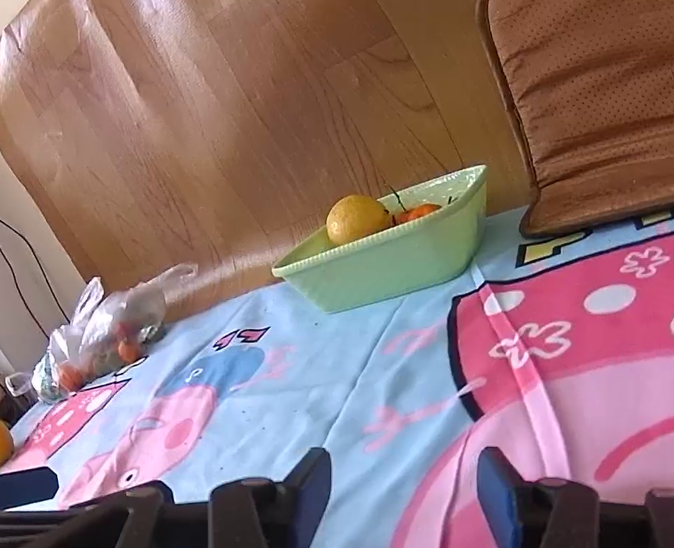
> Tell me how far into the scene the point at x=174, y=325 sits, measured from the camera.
686mm
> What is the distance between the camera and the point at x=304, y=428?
283mm
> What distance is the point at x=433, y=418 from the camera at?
233mm
